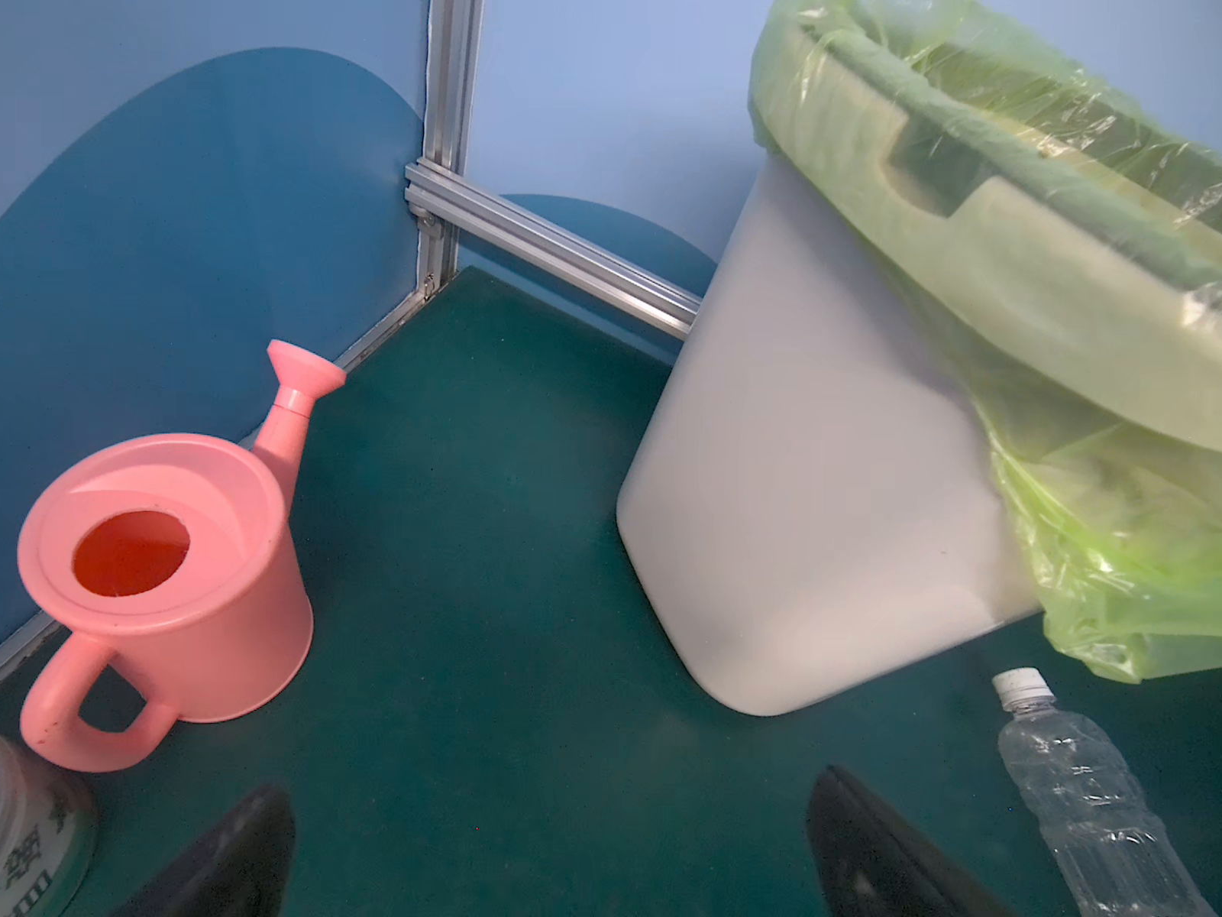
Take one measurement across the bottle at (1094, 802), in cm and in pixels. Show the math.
Real size: about 7.4 cm
Opposite edges: (1042, 833), (1135, 779)
Size in the image = sqrt((1135 - 1042)^2 + (833 - 779)^2) = 108 px
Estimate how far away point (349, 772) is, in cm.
28.0
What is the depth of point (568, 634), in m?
0.356
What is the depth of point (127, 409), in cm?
31.2
